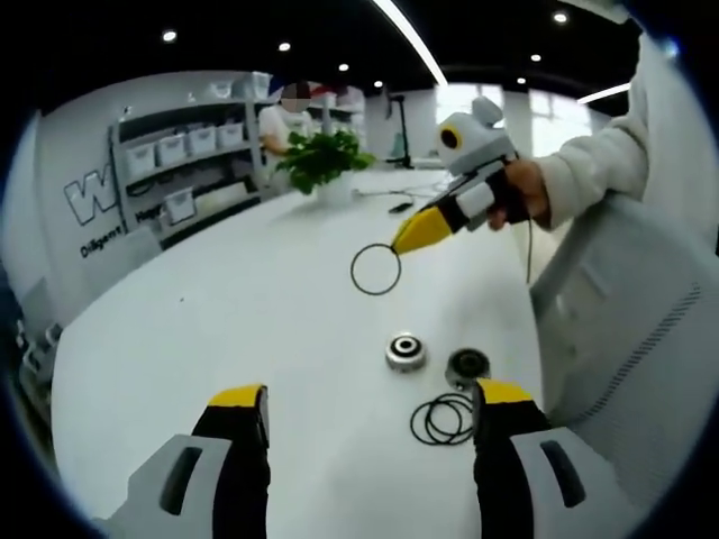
Relative to the camera, the spot at pixel 245,302 sits at a depth of 35.3 centimetres.
Relative to the camera, the spot at pixel 325,168 sits at a depth of 75.5 centimetres.
Relative to the camera, the spot at pixel 290,202 sits at a depth of 106.1 centimetres.
Relative to the camera, the spot at pixel 173,282 sits at a depth of 45.9 centimetres.
Relative to the camera, the spot at pixel 208,168 sits at a depth of 198.4 centimetres.
Relative to the camera, the spot at pixel 225,401 sits at a depth of 8.0 centimetres.
